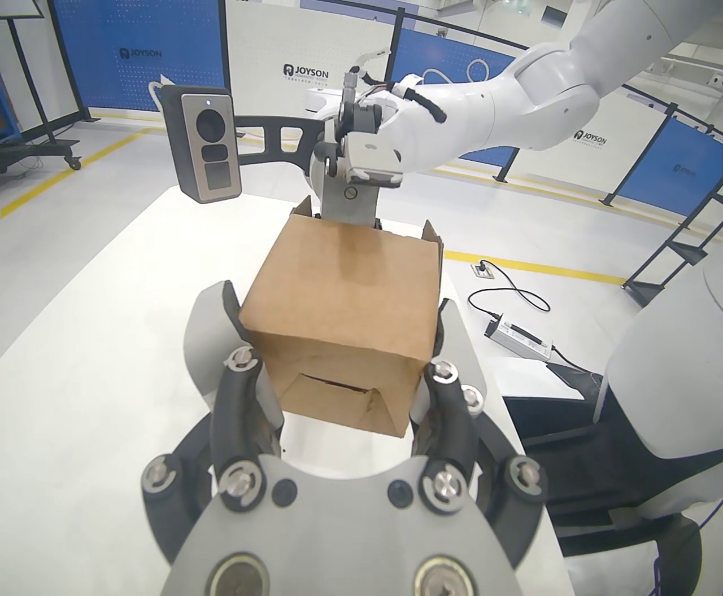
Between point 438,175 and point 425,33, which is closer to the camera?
point 425,33

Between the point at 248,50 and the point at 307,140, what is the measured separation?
2.952m

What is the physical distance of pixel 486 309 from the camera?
1424 millimetres

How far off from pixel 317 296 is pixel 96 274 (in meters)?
0.428

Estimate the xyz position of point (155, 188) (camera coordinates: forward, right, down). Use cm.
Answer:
(172.9, -125.9, -75.6)

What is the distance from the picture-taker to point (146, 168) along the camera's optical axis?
192.8cm

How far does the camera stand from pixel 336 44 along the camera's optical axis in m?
2.160

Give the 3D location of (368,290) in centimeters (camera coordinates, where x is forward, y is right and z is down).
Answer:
(11.7, 1.0, -0.5)

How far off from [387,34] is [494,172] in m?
1.802

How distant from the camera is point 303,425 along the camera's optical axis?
280 mm

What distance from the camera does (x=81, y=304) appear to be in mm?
329

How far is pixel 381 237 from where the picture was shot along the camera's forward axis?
0.138 metres

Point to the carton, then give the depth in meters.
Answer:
(351, 294), 0.115 meters

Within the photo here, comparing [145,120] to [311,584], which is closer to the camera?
[311,584]

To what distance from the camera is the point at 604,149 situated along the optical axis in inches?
106.47

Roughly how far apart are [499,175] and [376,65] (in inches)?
68.77

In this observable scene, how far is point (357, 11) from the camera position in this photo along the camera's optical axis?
6.758 ft

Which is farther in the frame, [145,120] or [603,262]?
[145,120]
